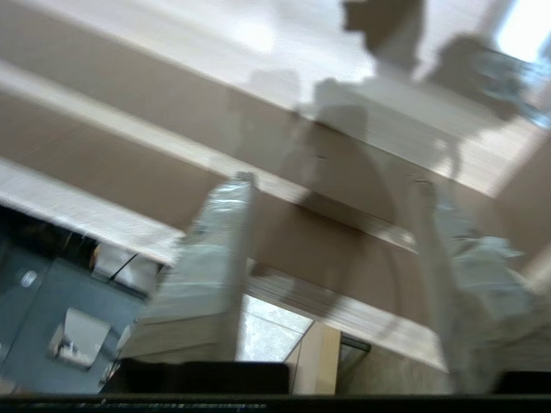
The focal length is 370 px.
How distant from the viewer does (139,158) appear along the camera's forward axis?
239 mm

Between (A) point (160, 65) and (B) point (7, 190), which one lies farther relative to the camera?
(A) point (160, 65)

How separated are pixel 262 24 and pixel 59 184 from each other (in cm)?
20.3

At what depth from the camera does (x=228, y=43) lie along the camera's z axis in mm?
325

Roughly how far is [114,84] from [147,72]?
34 mm

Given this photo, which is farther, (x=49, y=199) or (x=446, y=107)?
(x=446, y=107)

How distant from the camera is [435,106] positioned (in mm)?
317

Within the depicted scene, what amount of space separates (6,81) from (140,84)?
0.264 feet

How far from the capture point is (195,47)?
333mm

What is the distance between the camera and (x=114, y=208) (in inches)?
8.06

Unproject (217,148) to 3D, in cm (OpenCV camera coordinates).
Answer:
(-3.8, -3.9, 25.2)

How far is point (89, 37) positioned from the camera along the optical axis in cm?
32.0

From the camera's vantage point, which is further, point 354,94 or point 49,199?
point 354,94

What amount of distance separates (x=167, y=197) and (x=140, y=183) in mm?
18

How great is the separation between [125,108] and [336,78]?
6.76 inches

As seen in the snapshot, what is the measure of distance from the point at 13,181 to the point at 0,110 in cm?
5.7

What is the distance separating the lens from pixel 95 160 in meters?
0.227

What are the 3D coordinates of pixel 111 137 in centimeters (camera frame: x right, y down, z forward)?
(-10.4, -4.4, 24.6)

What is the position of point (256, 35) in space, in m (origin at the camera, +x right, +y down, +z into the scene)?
(-0.015, -0.145, 0.316)

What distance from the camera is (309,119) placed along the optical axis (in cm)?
34.1

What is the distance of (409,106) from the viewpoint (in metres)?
0.319
